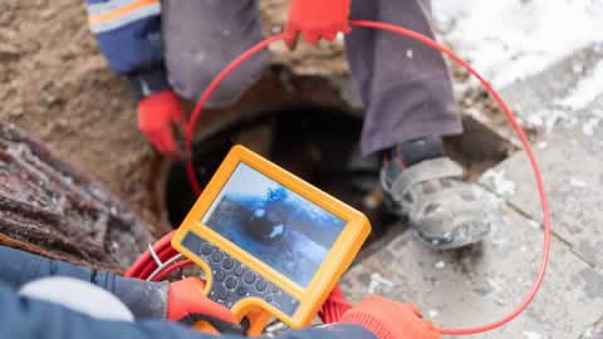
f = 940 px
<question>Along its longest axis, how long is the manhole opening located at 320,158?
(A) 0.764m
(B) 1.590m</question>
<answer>(A)</answer>
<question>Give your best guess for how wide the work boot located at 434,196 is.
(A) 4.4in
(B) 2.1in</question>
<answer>(A)</answer>
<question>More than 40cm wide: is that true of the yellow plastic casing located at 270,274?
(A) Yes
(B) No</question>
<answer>(B)</answer>
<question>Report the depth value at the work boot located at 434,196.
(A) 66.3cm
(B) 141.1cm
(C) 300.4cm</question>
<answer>(B)</answer>
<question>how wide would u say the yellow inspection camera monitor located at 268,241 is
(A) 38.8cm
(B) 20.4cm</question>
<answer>(B)</answer>
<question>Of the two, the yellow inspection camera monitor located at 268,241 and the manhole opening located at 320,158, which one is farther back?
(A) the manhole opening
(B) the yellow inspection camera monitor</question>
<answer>(A)</answer>
